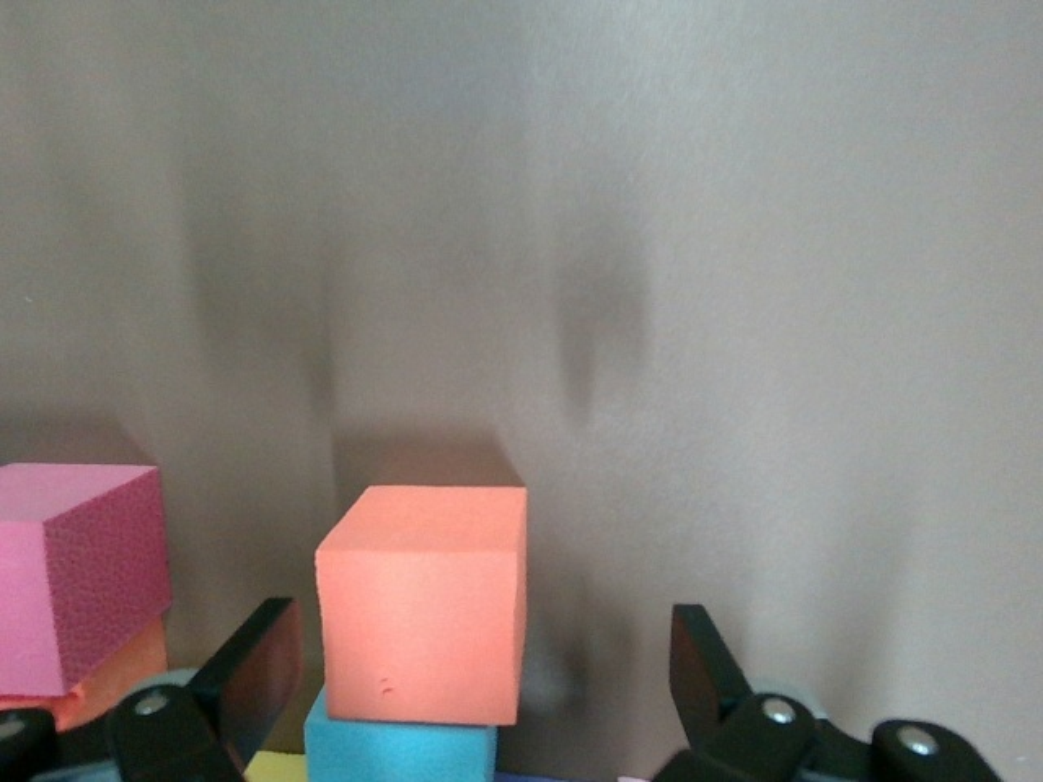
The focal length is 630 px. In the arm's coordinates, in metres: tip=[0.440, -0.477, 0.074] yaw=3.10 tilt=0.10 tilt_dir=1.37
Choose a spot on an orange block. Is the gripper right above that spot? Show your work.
Orange block: pixel (424, 600)
Where the gripper would land: (493, 592)
Gap right in the picture: about -0.020 m
Gap up in the picture: about -0.002 m
Picture right, in the arm's axes = (cos(yaw), sin(yaw)) = (cos(3.10), sin(3.10)) = (-0.999, 0.042)
Picture up, in the arm's axes = (-sin(yaw), cos(yaw)) = (-0.042, -0.999)
Move = gap right * picture right + gap up * picture up = -0.020 * (-0.999, 0.042) + (-0.002) * (-0.042, -0.999) = (0.020, 0.001) m
Goal = tip + move = (0.440, -0.477) + (0.020, 0.001) = (0.460, -0.476) m
Distance to move = sqrt(0.020^2 + 0.001^2) = 0.02002 m
Lined up (within 0.02 m)? 0.02002 >= 0.02, so no
